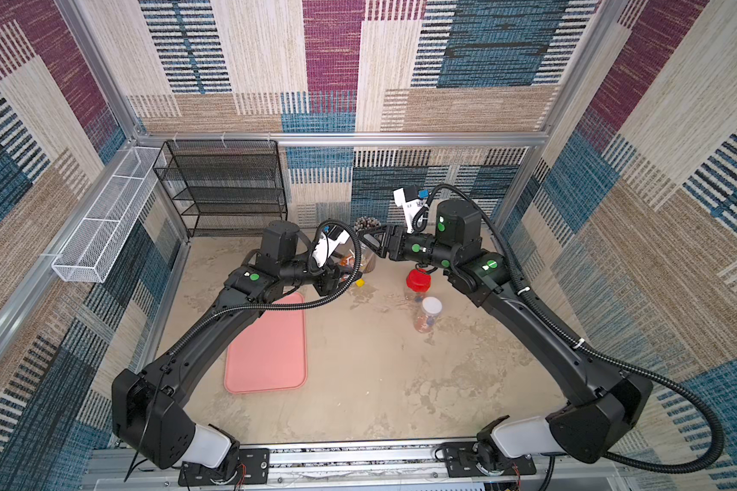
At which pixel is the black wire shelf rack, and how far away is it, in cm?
(215, 186), 111.5 cm
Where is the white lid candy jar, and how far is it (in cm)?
(425, 323), 93.8 cm
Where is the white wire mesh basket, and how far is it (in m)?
(89, 257), 0.713 m
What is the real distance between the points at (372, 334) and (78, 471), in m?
0.77
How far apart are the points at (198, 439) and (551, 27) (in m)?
1.15
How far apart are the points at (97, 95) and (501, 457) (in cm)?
123.7
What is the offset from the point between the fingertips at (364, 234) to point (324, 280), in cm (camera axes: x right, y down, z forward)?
-8.4, 9.4, -5.2
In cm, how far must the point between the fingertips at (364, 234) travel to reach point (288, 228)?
18.1
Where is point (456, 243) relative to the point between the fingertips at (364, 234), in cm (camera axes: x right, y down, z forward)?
13.4, 2.7, -15.4
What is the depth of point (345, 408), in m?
0.83
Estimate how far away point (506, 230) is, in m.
1.22
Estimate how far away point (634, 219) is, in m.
0.70
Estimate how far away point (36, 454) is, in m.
0.63
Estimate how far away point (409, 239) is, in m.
0.61
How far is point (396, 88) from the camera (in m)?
0.87
